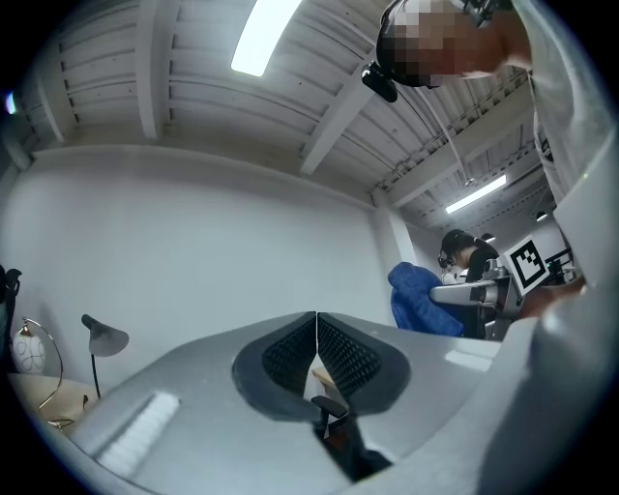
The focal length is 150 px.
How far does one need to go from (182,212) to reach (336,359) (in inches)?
62.25

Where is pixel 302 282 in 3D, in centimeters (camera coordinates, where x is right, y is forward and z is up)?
(-8.3, 139.3, -36.2)

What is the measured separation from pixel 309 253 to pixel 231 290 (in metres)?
0.834

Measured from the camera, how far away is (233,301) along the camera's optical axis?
105.8 centimetres

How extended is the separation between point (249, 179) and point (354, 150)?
148.1 cm

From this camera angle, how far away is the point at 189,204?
3.646ft

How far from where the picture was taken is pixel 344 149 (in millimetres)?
1788

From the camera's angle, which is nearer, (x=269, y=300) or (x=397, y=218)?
(x=269, y=300)

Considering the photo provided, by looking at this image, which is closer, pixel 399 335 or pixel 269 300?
pixel 399 335

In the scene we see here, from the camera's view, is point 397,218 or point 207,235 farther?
point 397,218

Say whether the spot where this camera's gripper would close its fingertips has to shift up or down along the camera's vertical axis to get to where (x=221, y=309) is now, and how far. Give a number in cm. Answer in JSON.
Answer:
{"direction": "down", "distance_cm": 45.2}

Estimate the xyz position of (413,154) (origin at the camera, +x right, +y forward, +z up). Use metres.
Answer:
(1.617, 1.796, 1.446)

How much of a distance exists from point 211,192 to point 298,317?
1.638 metres

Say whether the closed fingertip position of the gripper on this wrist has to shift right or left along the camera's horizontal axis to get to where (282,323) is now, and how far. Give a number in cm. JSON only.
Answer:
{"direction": "left", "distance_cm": 2.6}

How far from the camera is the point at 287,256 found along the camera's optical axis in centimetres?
143.2

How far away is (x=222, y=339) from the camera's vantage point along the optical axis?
0.205 feet

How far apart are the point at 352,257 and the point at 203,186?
1.887 metres

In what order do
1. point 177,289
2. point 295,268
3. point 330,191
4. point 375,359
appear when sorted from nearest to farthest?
point 375,359, point 177,289, point 295,268, point 330,191

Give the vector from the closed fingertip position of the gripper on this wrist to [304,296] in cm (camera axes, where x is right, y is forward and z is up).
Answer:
(-7.1, 123.7, -43.1)

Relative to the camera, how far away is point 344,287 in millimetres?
1583

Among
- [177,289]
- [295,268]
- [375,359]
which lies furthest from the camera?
[295,268]

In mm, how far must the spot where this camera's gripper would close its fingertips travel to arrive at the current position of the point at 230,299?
1209

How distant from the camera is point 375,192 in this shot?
2.481 m

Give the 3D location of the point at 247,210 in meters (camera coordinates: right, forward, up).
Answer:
(-0.647, 1.395, 0.362)

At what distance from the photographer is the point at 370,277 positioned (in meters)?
1.828

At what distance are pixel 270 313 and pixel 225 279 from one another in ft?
1.536

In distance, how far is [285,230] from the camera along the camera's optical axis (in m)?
1.532
